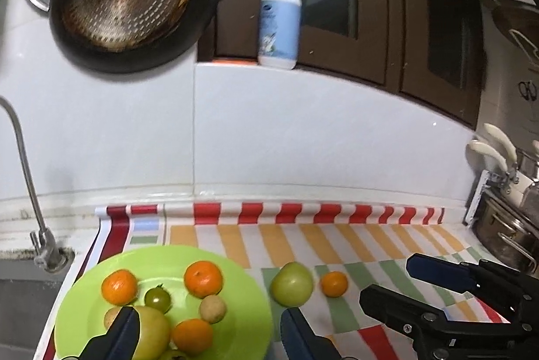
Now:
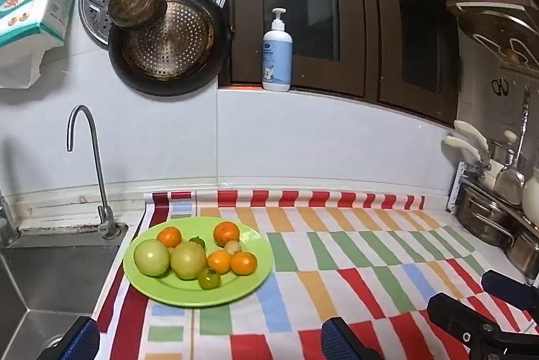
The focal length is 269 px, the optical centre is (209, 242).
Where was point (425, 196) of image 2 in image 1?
[445, 208]
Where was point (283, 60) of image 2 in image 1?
[289, 28]
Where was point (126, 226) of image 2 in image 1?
[72, 253]
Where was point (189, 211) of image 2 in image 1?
[155, 231]
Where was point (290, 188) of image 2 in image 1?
[291, 200]
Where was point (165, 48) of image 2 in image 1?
[119, 6]
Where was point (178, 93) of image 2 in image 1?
[140, 68]
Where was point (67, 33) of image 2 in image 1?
[2, 3]
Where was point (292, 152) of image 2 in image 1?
[296, 151]
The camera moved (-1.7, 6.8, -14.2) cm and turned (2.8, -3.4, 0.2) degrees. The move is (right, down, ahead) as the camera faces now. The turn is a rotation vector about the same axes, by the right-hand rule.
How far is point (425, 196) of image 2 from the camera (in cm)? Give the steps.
Same point in image 1: (445, 208)
Lens distortion: too large to triangulate
Estimated depth ≈ 56.6 cm
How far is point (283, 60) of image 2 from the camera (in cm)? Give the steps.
Same point in image 1: (289, 28)
Lens distortion: too large to triangulate
Estimated depth ≈ 43.3 cm
